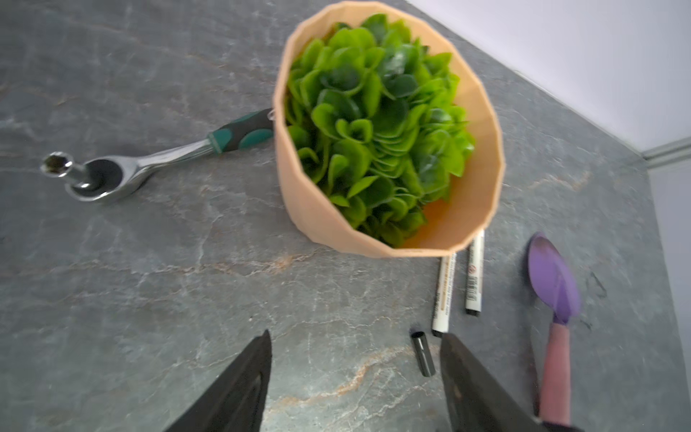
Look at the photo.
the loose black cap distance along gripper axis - 0.089 metres
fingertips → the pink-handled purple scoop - 0.318 metres
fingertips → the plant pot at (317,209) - 0.057 metres
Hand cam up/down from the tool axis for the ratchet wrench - up
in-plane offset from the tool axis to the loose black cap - right 0.071 metres, then down 0.129 metres
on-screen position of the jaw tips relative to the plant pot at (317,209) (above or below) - below
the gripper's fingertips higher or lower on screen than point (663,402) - higher
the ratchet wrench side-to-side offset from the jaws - left 0.160 metres
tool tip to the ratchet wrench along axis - 0.098 metres
